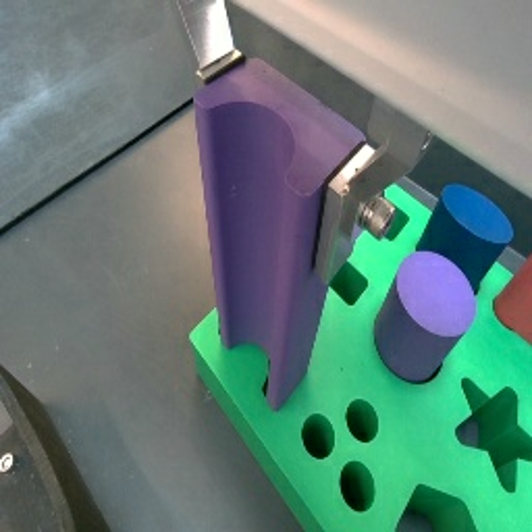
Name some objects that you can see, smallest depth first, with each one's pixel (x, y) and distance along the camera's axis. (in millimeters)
1. purple cylinder: [429, 306]; 202 mm
2. green shape sorting board: [356, 445]; 211 mm
3. blue cylinder: [466, 227]; 234 mm

